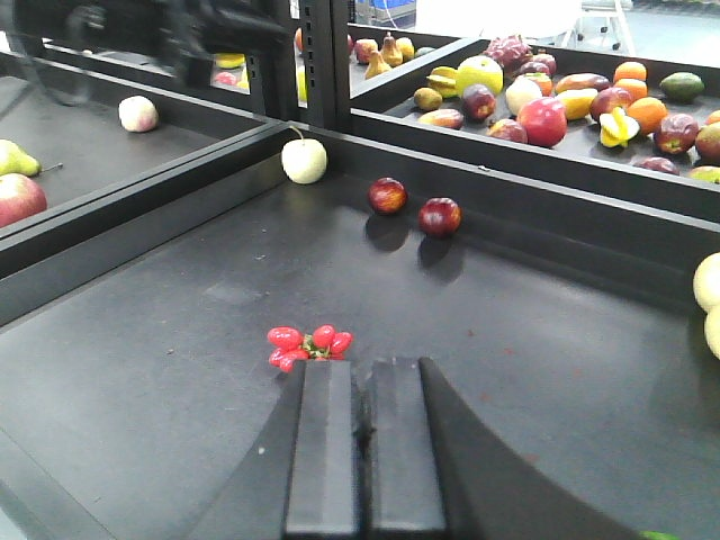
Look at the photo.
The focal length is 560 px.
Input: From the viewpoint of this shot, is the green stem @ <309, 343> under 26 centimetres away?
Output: no
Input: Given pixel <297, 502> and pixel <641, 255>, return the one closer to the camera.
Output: pixel <297, 502>
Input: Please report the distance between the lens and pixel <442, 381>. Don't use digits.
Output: eleven centimetres
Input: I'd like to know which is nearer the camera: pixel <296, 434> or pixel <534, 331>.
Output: pixel <296, 434>
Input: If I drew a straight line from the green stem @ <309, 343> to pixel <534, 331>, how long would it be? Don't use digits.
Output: twenty-six centimetres
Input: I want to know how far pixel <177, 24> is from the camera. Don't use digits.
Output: forty-two centimetres
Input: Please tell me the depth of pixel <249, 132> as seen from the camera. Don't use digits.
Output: one hundred three centimetres
